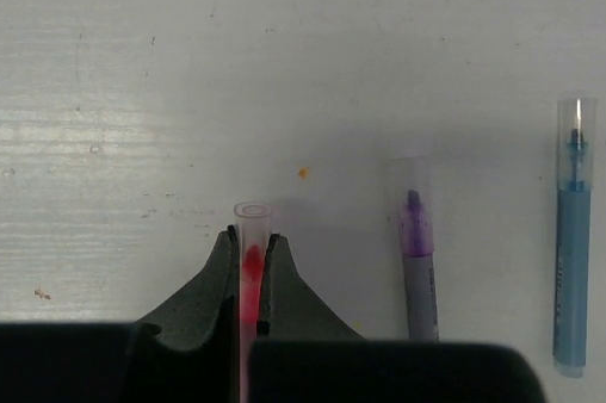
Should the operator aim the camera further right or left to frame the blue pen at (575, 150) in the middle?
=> Right
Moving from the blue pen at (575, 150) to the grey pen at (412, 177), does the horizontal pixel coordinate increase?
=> No
